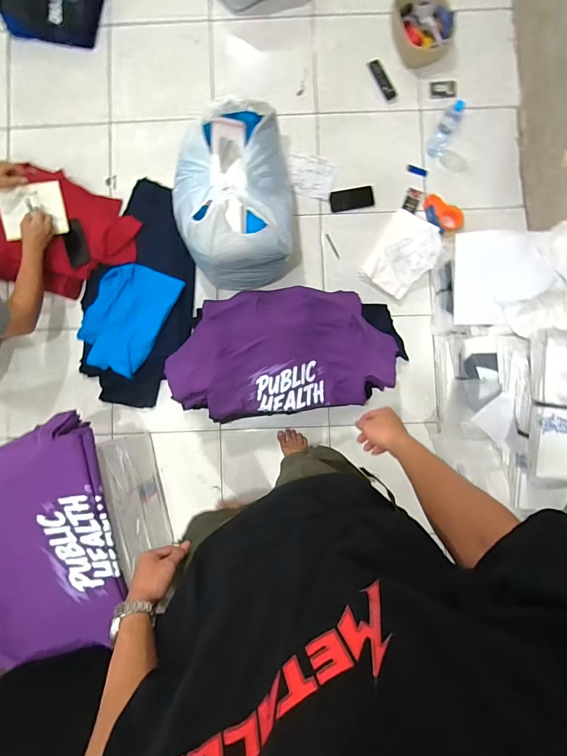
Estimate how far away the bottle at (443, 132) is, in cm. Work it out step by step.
Opposite edges: (462, 100), (430, 157)
Actual size across the view ≈ 23.1 cm
Size in the image = sqrt((462 - 430)^2 + (157 - 100)^2) = 65 px
Focal length ≈ 390 px
Depth = focal length * actual size / size in the image = 390 * 23.1 / 65 = 138.6 cm
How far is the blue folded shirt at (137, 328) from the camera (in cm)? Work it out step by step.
Opposite edges: (150, 268), (99, 370)
Actual size across the view ≈ 40.4 cm
Size in the image = sqrt((150 - 99)^2 + (370 - 268)^2) = 114 px
Depth = focal length * actual size / size in the image = 390 * 40.4 / 114 = 138.2 cm
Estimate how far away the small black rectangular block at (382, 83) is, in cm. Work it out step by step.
Opposite edges: (371, 60), (393, 101)
Actual size across the view ≈ 17.5 cm
Size in the image = sqrt((393 - 371)^2 + (101 - 60)^2) = 47 px
Depth = focal length * actual size / size in the image = 390 * 17.5 / 47 = 145.2 cm
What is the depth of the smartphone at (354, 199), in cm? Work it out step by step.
Opposite edges: (328, 203), (373, 195)
Actual size across the view ≈ 17.2 cm
Size in the image = sqrt((373 - 328)^2 + (203 - 195)^2) = 46 px
Depth = focal length * actual size / size in the image = 390 * 17.2 / 46 = 145.8 cm
